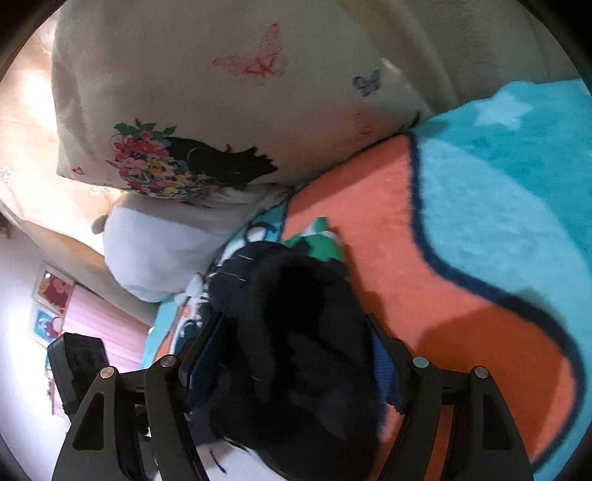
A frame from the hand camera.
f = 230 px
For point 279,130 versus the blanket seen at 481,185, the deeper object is point 279,130.
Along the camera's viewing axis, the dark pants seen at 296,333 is 10 cm out.
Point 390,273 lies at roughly 11 cm from the camera.
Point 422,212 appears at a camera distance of 11 cm.
